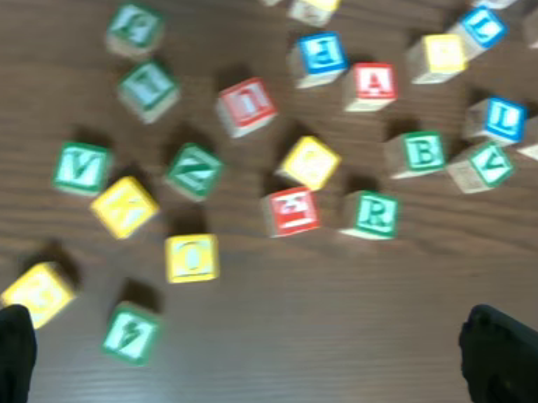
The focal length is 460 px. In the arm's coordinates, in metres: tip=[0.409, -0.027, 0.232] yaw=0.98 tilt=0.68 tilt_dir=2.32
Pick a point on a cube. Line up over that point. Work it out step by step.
Cube: at (133, 330)
Spot straight below the gripper: (182, 284)
Error right in the image: about -0.031 m
Error up in the image: about -0.028 m
Image right, in the arm's axes = (cos(yaw), sin(yaw)) = (cos(0.98), sin(0.98)) = (0.557, 0.830)
Image up, in the arm's axes = (-sin(yaw), cos(yaw)) = (-0.830, 0.557)
Move = error right * image right + error up * image up = -0.031 * (0.557, 0.830) + (-0.028) * (-0.830, 0.557) = (0.006, -0.041) m
Goal = tip + move = (0.409, -0.027) + (0.006, -0.041) = (0.415, -0.068) m
Distance to move = sqrt(0.006^2 + (-0.041)^2) = 0.041 m
Lined up to begin with (within 0.02 m)? 0.041 >= 0.02, so no
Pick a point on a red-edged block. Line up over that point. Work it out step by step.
Red-edged block: at (289, 206)
Spot straight below the gripper: (182, 284)
Error right in the image: about 0.070 m
Error up in the image: about 0.054 m
Image right, in the arm's axes = (cos(yaw), sin(yaw)) = (cos(0.98), sin(0.98)) = (0.557, 0.830)
Image up, in the arm's axes = (-sin(yaw), cos(yaw)) = (-0.830, 0.557)
Move = error right * image right + error up * image up = 0.070 * (0.557, 0.830) + 0.054 * (-0.830, 0.557) = (-0.006, 0.088) m
Goal = tip + move = (0.409, -0.027) + (-0.006, 0.088) = (0.403, 0.061) m
Distance to move = sqrt((-0.006)^2 + 0.088^2) = 0.088 m
Lined up to begin with (within 0.02 m)? 0.088 >= 0.02, so no
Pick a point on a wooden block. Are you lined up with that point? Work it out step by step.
Wooden block: at (39, 290)
Spot straight below the gripper: (182, 284)
Error right in the image: about -0.088 m
Error up in the image: about -0.003 m
Image right, in the arm's axes = (cos(yaw), sin(yaw)) = (cos(0.98), sin(0.98)) = (0.557, 0.830)
Image up, in the arm's axes = (-sin(yaw), cos(yaw)) = (-0.830, 0.557)
Move = error right * image right + error up * image up = -0.088 * (0.557, 0.830) + (-0.003) * (-0.830, 0.557) = (-0.047, -0.075) m
Goal = tip + move = (0.409, -0.027) + (-0.047, -0.075) = (0.362, -0.102) m
Distance to move = sqrt((-0.047)^2 + (-0.075)^2) = 0.089 m
Lined up (within 0.02 m)? 0.089 >= 0.02, so no
